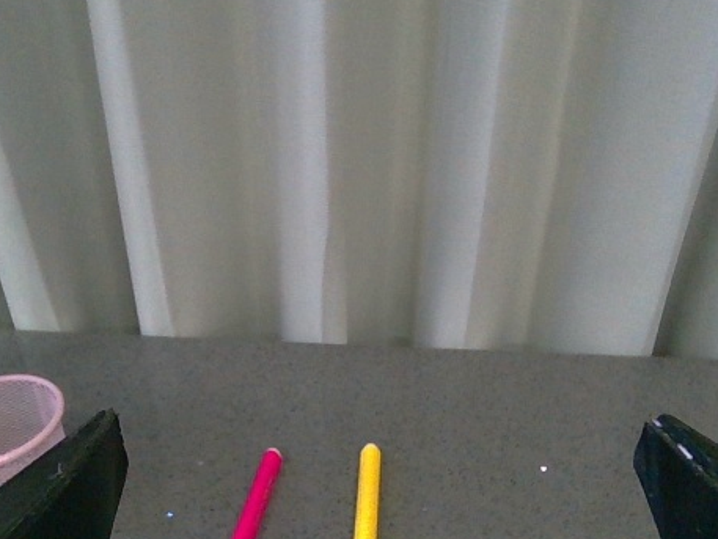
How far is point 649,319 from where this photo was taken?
2.051 feet

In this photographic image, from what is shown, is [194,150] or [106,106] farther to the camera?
[194,150]

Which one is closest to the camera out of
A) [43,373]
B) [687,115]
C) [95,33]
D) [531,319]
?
[95,33]

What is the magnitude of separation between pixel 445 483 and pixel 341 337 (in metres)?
0.219

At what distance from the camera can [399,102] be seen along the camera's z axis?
0.576 meters

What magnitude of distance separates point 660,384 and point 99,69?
1.881 feet

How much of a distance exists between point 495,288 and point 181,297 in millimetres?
317

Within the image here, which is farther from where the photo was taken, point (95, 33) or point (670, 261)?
point (670, 261)

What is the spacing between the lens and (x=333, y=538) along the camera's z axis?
0.425 meters

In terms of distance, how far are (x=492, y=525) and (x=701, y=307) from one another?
0.352m

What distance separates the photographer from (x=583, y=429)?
0.537 metres

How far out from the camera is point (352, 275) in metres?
0.630

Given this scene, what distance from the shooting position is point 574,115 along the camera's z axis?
1.867 ft

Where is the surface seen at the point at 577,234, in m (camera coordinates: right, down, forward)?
(0.209, -0.033, 0.617)

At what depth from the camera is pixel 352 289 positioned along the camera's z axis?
2.092 feet

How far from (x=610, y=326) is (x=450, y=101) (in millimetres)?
281

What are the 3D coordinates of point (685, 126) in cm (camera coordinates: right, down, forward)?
(27.1, -11.9, 54.0)

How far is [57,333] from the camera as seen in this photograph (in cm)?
64.6

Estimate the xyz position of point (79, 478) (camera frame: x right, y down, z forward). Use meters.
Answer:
(-0.037, 0.028, 0.080)

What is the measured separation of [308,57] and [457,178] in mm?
170

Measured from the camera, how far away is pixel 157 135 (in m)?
0.545

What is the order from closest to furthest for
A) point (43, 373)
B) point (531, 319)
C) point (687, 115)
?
point (687, 115) → point (43, 373) → point (531, 319)

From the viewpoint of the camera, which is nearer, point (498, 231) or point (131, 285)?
point (498, 231)
